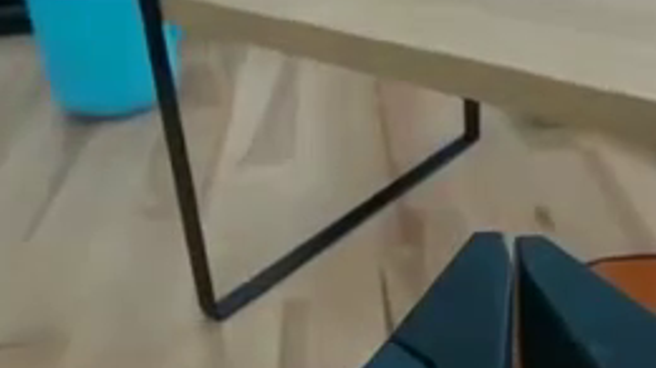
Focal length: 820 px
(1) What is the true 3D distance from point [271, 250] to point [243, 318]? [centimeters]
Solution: 5.0
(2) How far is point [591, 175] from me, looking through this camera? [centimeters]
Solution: 42.8
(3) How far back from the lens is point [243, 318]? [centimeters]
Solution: 36.2
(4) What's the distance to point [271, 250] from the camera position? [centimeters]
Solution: 40.3
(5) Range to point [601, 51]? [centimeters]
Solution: 20.2
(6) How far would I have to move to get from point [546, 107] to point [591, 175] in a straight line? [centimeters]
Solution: 24.9
